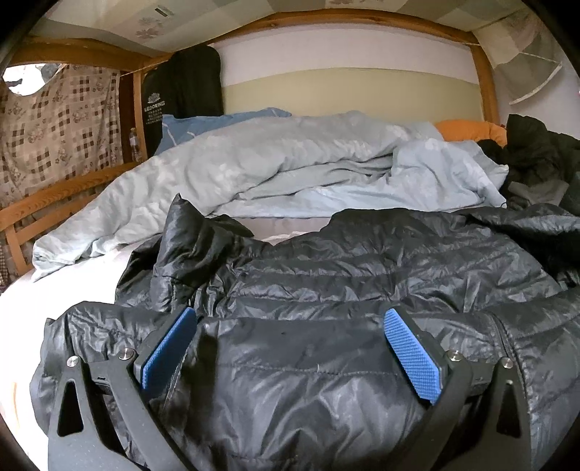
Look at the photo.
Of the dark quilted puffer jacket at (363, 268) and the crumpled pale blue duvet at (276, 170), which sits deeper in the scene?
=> the crumpled pale blue duvet
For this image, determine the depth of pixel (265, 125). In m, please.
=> 0.684 m
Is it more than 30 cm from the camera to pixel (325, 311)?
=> no
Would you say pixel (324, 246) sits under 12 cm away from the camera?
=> no
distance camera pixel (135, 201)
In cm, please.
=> 55.3 cm
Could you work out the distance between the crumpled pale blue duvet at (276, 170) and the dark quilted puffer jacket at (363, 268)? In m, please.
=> 0.432 m
